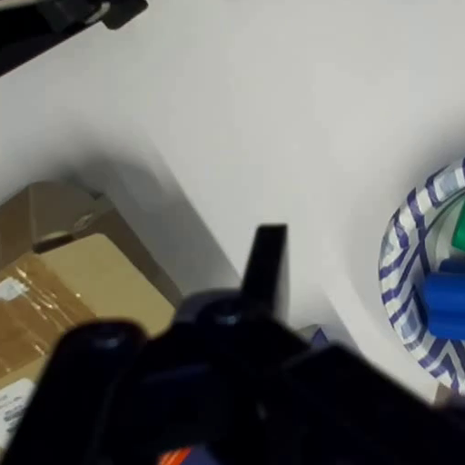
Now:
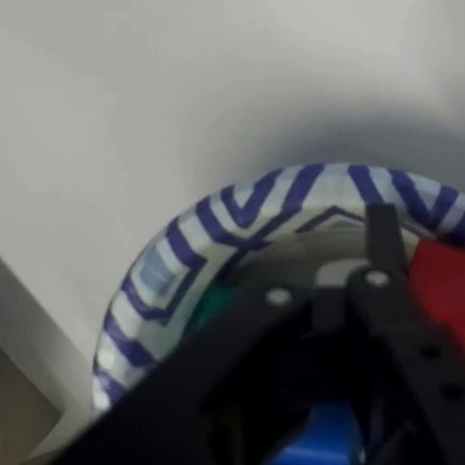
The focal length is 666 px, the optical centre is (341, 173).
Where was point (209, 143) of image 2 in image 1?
[387, 146]
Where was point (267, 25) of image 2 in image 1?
[442, 81]
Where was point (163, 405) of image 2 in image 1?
on the gripper
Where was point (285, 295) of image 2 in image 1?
on the gripper
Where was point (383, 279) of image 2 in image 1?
on the gripper
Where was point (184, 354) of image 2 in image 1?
on the gripper
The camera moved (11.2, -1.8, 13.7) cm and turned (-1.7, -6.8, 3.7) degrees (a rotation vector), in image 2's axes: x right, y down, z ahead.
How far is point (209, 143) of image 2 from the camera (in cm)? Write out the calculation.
Match in image 1: (387, 146)
Lens distortion: small
With the camera's turn undone = (387, 146) rotated by (1.7, 6.8, -3.7) degrees = (465, 120)
Disparity in x = 465 − 209 = 256 px
Pixels from centre = 465 − 341 = 124 px
Depth = (focal length × move right − pixels from centre × move ahead) ÷ disparity = (666 × 11.2 − 124 × 13.7) ÷ 256 = (7459.2 − 1698.8) ÷ 256 = 5760.4 ÷ 256 = 22.5 cm
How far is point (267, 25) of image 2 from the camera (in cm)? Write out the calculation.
Match in image 1: (442, 81)
Lens distortion: small
With the camera's turn undone = (442, 81) rotated by (1.7, 6.8, -3.7) degrees = (518, 49)
Disparity in x = 518 − 267 = 251 px
Pixels from centre = 518 − 341 = 177 px
Depth = (focal length × move right − pixels from centre × move ahead) ÷ disparity = (666 × 11.2 − 177 × 13.7) ÷ 251 = (7459.2 − 2424.9) ÷ 251 = 5034.3 ÷ 251 = 20.1 cm
